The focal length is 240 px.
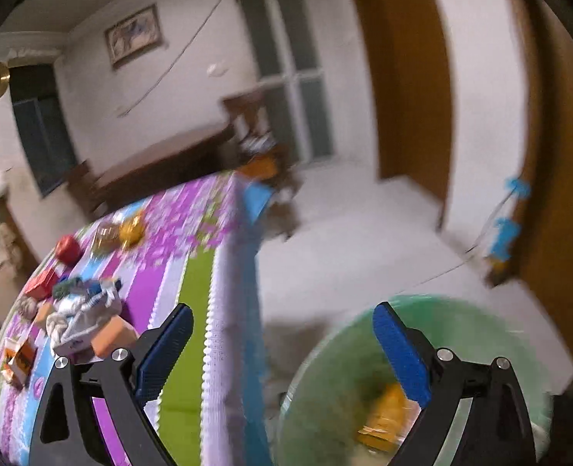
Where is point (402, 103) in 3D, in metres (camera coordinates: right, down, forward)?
(0.927, -1.039, 1.522)

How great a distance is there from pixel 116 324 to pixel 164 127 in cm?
231.8

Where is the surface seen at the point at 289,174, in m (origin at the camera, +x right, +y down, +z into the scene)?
(0.025, -0.502, 1.994)

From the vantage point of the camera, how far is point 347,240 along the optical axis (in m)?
1.409

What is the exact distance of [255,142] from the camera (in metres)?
1.981

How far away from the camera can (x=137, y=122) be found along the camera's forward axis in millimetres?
1842

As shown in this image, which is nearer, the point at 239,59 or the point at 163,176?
the point at 163,176

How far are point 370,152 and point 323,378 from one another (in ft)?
6.992

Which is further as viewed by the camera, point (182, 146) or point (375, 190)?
point (375, 190)

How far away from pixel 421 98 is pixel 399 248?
1083 millimetres

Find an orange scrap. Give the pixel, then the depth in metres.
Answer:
(386, 419), 0.199 metres

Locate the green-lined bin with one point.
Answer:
(457, 323)

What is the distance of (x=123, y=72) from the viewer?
1.507 metres

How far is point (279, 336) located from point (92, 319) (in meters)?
0.877

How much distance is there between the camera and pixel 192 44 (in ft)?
5.097

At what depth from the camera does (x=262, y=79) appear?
1.928 metres

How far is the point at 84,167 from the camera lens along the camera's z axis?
5.043 feet

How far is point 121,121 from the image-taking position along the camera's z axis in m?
1.784

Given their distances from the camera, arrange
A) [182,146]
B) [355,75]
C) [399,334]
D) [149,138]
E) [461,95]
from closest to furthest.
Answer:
[399,334], [461,95], [182,146], [355,75], [149,138]
